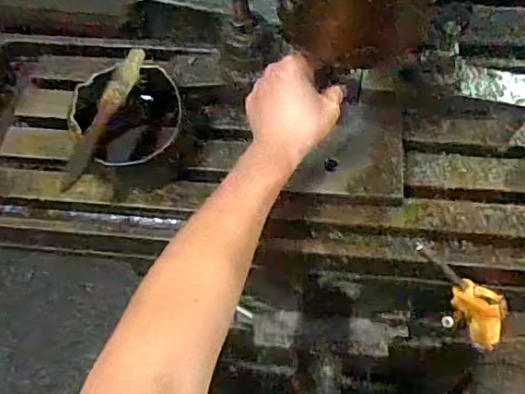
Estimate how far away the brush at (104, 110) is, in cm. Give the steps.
Edge pixels: (141, 48), (61, 189)
Actual span across the view: about 14.3 cm
Span in the image = sqrt((141 - 61)^2 + (189 - 48)^2) = 162 px
Focal length: about 550 px
Distance = focal length * actual span / span in the image = 550 * 14.3 / 162 = 48.5 cm
